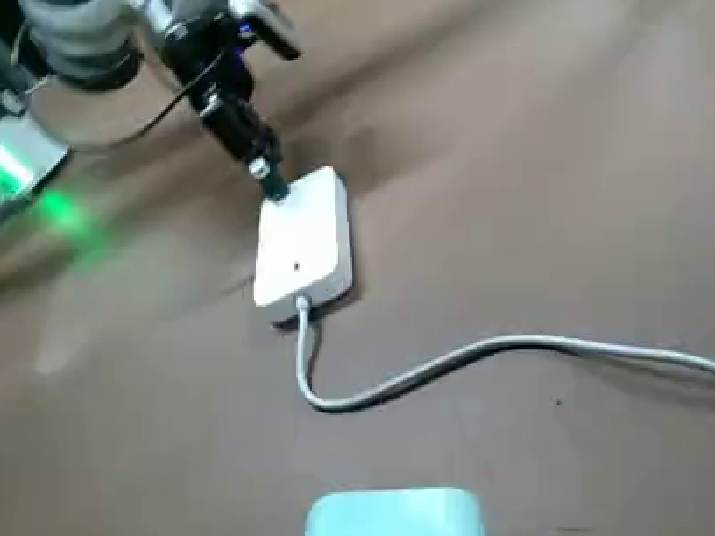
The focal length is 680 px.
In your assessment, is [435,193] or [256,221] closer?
[435,193]

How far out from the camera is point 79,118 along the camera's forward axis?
144.6cm

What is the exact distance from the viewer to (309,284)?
0.60 meters

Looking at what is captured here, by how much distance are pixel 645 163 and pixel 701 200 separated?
0.226ft

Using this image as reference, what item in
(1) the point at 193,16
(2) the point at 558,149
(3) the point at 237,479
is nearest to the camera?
(3) the point at 237,479

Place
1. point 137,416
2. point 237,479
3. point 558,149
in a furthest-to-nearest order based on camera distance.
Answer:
point 137,416
point 558,149
point 237,479

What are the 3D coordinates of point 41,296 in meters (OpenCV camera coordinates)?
(-0.406, 0.040, 0.930)

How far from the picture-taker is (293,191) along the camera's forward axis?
0.73m

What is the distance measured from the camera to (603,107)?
1.995ft

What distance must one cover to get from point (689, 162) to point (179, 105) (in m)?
0.90

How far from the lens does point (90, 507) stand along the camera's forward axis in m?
0.58

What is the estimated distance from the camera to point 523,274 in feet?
1.68

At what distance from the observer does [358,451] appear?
18.64 inches

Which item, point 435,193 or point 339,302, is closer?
point 339,302

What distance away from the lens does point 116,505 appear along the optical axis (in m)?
0.56

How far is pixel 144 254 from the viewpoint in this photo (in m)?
0.86

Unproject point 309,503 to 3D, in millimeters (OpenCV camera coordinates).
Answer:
(-33, 163, 463)

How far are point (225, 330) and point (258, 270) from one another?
67 millimetres

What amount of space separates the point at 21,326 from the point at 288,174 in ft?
1.28

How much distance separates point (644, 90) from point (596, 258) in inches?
8.13

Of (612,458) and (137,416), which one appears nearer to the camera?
(612,458)

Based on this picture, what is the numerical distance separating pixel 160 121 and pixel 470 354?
0.87 metres

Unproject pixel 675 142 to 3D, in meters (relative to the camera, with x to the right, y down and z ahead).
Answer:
(0.255, -0.101, 0.528)
